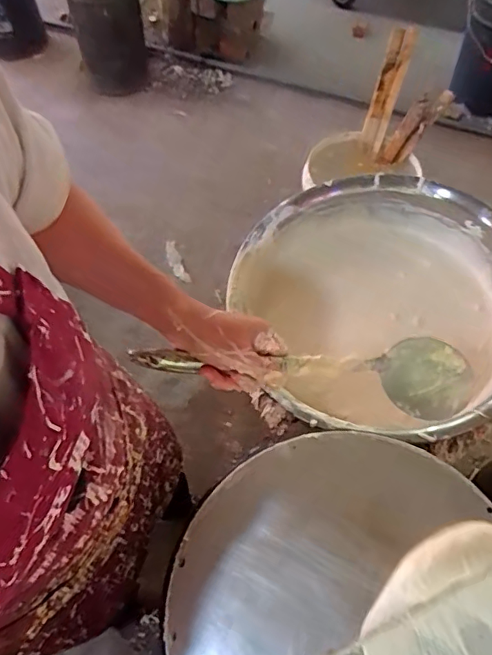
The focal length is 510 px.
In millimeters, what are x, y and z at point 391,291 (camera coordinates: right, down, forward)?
(278, -68, 983)

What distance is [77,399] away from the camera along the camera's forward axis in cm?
33.6

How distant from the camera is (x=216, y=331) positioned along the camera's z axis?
19.05 inches

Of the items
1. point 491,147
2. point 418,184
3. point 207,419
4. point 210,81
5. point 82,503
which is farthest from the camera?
point 210,81

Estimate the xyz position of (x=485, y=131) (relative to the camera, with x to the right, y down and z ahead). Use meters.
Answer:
(0.986, -0.796, 2.156)

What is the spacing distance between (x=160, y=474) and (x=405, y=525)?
1.330 feet

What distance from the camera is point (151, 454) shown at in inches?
29.12

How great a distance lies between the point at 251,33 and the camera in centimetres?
236.2

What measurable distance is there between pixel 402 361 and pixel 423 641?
11.24 inches

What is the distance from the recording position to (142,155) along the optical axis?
216.3cm

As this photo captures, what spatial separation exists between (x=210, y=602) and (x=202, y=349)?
0.902 feet

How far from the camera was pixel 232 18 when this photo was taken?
231.4 cm

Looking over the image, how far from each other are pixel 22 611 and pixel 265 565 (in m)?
0.24

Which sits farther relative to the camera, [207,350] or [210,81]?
[210,81]

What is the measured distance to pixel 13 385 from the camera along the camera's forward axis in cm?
29.3

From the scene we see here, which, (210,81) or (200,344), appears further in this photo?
(210,81)

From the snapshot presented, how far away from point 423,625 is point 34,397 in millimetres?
448

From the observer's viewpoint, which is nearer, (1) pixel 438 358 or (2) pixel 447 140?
(1) pixel 438 358

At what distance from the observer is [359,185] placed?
3.236 ft

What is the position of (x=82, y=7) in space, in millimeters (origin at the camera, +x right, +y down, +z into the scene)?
(-637, -1242, 2158)

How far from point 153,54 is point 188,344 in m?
2.38

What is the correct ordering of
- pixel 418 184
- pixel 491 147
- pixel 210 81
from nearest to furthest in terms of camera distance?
pixel 418 184 < pixel 491 147 < pixel 210 81

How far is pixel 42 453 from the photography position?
289 millimetres
